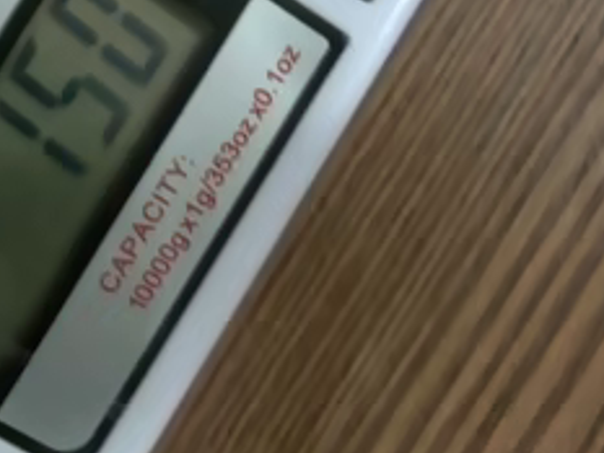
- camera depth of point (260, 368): 5.1 in
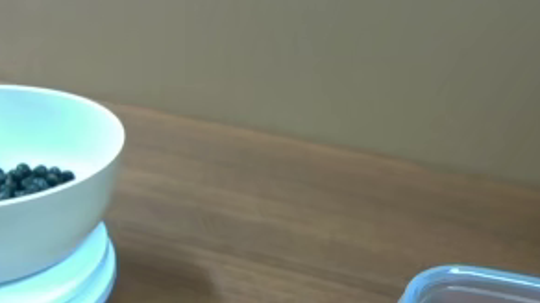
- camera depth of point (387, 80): 23.7 in
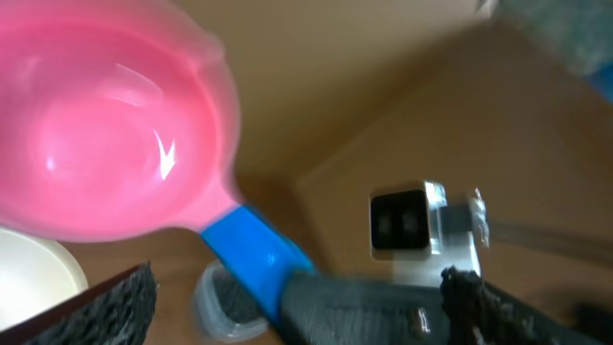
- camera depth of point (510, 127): 29.7 in
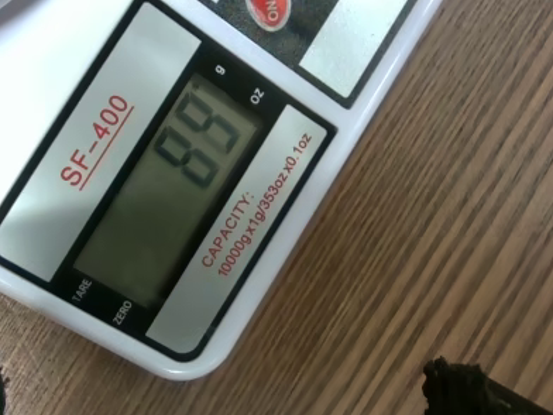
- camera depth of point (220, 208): 4.2 in
